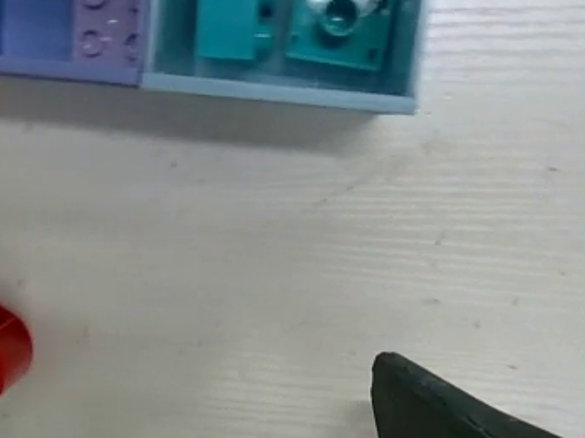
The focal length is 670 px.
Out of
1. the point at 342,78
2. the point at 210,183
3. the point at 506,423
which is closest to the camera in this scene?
the point at 506,423

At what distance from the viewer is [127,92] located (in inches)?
10.04

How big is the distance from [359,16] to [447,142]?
0.193 feet

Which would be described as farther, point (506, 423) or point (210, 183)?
point (210, 183)

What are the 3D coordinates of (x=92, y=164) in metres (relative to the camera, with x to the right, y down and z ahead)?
(-0.079, -0.021, 0.259)

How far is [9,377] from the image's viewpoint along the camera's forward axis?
0.808 ft

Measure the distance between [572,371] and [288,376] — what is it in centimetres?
11.0

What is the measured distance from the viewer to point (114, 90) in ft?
0.84

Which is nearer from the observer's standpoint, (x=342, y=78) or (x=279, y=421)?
(x=342, y=78)

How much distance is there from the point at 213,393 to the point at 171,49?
0.466ft

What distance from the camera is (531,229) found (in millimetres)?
263

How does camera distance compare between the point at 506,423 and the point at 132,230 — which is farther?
the point at 132,230

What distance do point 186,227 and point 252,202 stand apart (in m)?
0.03

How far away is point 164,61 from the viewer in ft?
0.64

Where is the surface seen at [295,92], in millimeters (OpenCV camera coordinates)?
(0, -33, 182)

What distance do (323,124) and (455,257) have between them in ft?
0.23

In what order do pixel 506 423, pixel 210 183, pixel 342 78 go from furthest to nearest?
pixel 210 183 → pixel 342 78 → pixel 506 423

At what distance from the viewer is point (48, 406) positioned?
0.895ft

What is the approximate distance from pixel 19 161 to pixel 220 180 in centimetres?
8.1

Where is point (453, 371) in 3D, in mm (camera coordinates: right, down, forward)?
(63, 61, 271)

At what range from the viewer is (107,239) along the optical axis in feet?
0.86

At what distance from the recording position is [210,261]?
26.4 centimetres

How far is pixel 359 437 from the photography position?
0.901ft
